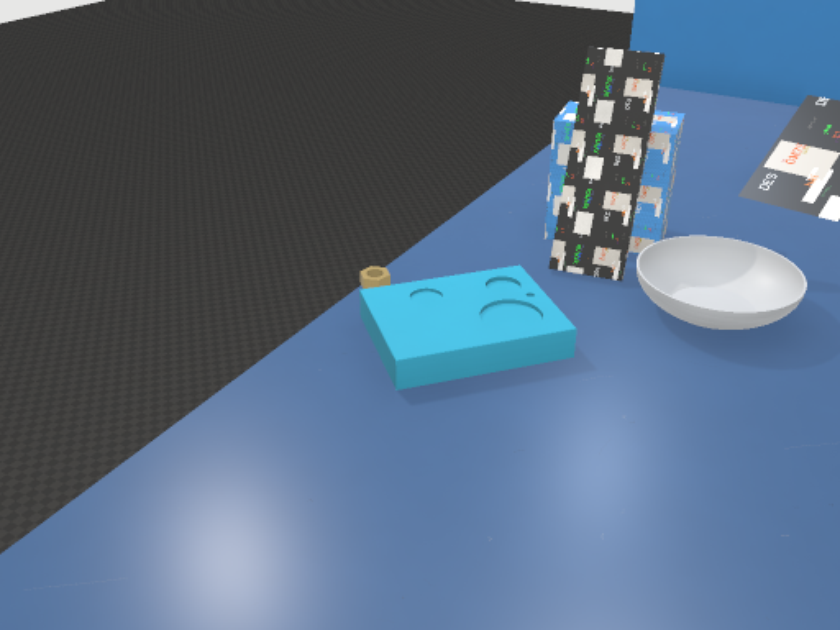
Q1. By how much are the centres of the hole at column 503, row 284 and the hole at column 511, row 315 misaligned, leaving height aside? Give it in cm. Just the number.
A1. 5

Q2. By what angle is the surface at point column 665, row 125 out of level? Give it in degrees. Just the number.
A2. 1

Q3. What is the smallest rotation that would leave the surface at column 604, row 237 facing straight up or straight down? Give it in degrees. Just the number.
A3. 64

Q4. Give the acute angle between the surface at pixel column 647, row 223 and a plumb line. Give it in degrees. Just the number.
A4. 0

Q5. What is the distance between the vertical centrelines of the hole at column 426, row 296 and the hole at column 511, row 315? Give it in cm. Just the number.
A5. 8

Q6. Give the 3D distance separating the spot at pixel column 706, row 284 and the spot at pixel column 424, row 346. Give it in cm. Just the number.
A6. 30

